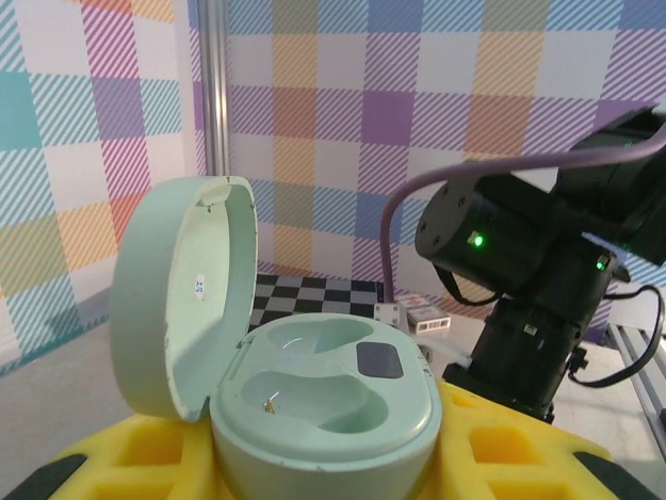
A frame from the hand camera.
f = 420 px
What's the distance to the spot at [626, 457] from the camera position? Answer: Roughly 0.421 m from the viewpoint.
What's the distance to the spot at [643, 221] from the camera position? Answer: Roughly 0.229 m from the viewpoint.
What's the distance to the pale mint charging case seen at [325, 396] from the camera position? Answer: Roughly 0.073 m from the viewpoint.
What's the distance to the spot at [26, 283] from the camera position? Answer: Roughly 0.531 m from the viewpoint.
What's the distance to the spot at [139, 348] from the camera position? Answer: Roughly 0.055 m from the viewpoint.
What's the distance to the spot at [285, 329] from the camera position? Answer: Roughly 0.097 m from the viewpoint.
